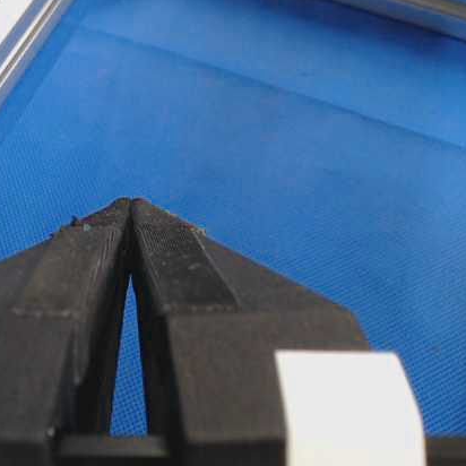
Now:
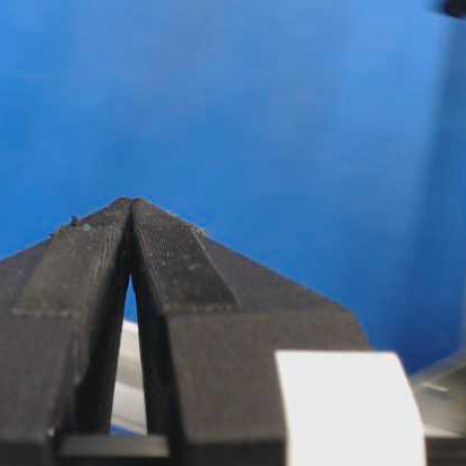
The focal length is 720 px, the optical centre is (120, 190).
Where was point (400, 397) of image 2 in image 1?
on the gripper
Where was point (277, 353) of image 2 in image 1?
on the gripper
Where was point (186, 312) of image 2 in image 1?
on the gripper
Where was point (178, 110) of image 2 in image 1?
hidden
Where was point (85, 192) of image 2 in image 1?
out of view
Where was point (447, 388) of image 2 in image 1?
out of view
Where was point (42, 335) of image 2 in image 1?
on the gripper
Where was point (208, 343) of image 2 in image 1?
on the gripper
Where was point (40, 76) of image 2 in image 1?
hidden
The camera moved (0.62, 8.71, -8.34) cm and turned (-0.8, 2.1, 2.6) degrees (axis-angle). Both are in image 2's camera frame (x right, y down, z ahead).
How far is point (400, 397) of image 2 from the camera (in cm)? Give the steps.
In image 1: it moves with the camera, so can't triangulate
Depth by eye: about 6.5 cm
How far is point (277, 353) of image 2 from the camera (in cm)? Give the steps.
In image 1: it moves with the camera, so can't triangulate
Depth by eye: about 7.0 cm
